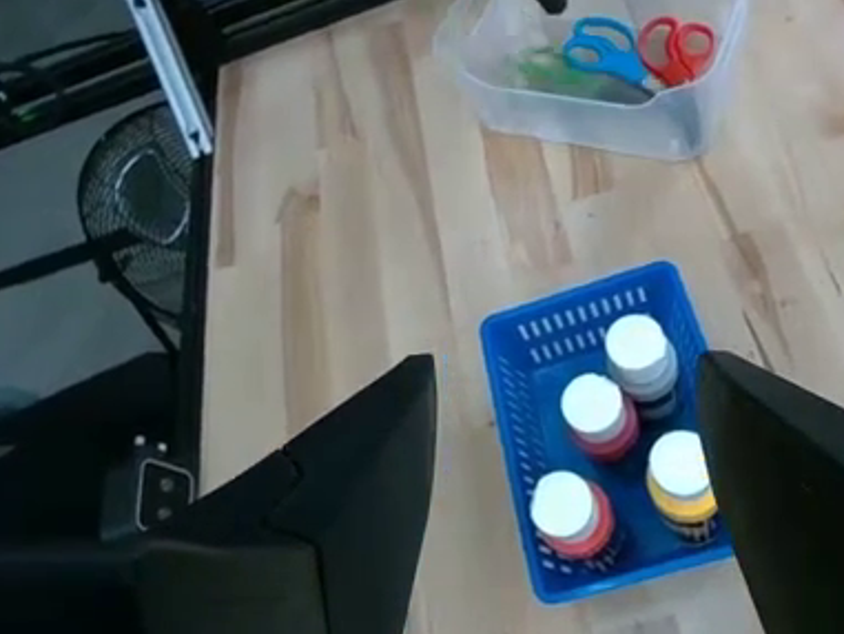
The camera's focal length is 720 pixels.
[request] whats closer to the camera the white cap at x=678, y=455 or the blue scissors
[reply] white cap
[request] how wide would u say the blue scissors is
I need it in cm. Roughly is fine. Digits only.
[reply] 6
